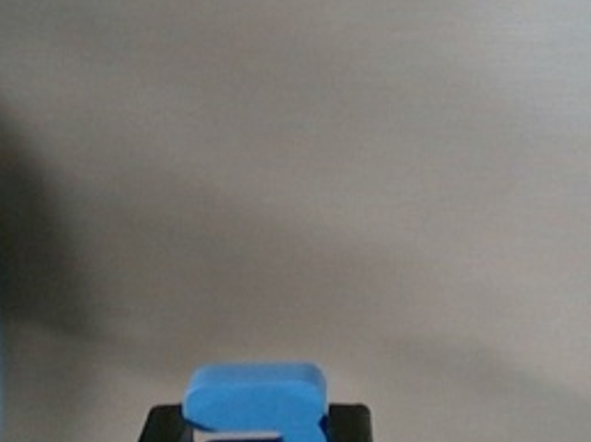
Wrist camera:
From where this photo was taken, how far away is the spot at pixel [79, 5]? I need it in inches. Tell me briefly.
The distance from the camera to the spot at pixel [79, 5] is 8.0 in.

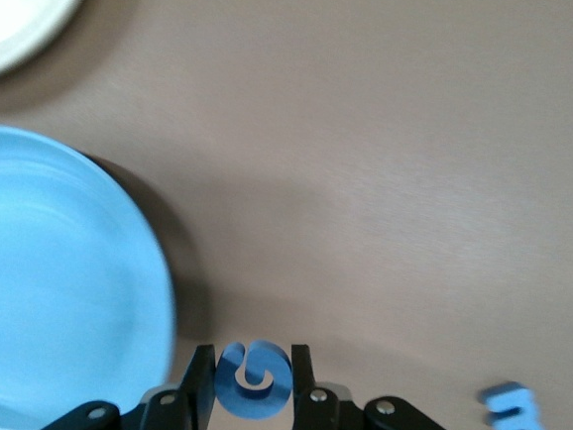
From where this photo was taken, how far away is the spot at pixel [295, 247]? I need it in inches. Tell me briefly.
The distance from the camera to the spot at pixel [295, 247] is 8.5 in.

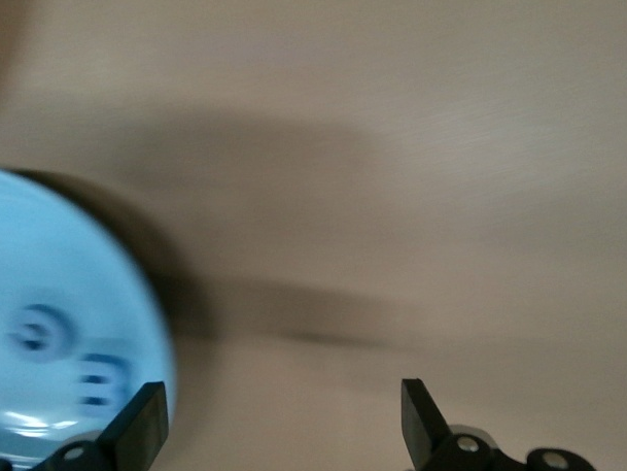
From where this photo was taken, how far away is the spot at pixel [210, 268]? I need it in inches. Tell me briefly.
The distance from the camera to the spot at pixel [210, 268] is 8.1 in.

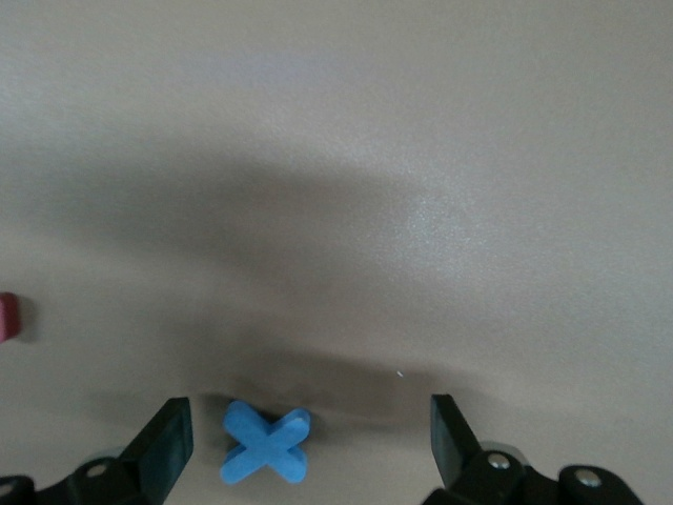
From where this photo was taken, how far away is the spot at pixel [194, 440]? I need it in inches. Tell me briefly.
The distance from the camera to the spot at pixel [194, 440] is 6.0 in.

